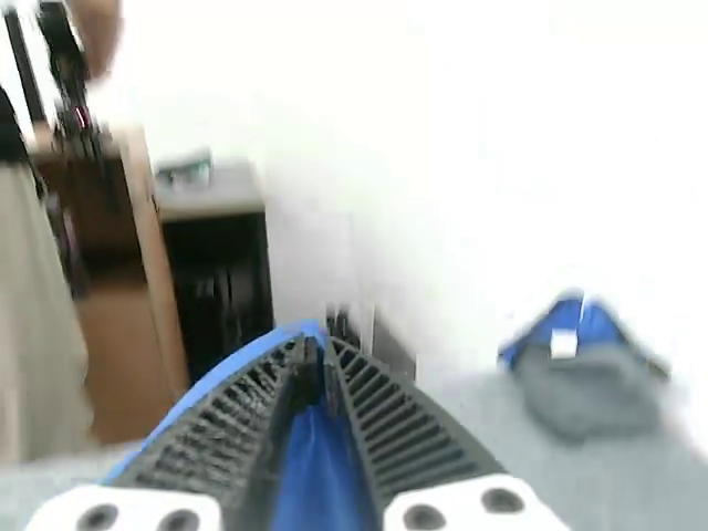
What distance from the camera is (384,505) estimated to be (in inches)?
3.24

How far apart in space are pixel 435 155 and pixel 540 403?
52.8 centimetres

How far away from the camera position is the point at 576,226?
724 mm

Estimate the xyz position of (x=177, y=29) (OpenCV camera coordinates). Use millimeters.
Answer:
(-466, -630, 1385)

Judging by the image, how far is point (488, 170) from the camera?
2.835 ft

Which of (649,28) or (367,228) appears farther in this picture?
(367,228)

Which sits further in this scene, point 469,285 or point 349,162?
point 349,162

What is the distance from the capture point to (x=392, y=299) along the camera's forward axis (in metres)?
1.234

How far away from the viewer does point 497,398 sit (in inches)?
24.64

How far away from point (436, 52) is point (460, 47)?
6.4cm

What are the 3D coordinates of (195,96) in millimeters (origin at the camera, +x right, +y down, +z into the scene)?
(-440, -469, 1455)

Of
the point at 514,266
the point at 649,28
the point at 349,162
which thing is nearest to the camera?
the point at 649,28

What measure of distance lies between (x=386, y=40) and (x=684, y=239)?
0.691m

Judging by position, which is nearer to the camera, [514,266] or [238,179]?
[514,266]

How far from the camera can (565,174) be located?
0.726 meters

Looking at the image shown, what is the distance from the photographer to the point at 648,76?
0.595 metres

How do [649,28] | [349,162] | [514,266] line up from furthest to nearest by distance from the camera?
[349,162]
[514,266]
[649,28]

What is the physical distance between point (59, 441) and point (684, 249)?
874 mm

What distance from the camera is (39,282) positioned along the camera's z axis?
70.7 centimetres

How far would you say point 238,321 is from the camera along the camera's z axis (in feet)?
4.494

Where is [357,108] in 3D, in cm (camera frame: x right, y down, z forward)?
(2.4, -35.0, 117.0)

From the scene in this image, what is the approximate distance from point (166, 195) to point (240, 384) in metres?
1.269

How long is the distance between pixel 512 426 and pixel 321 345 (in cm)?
51.8
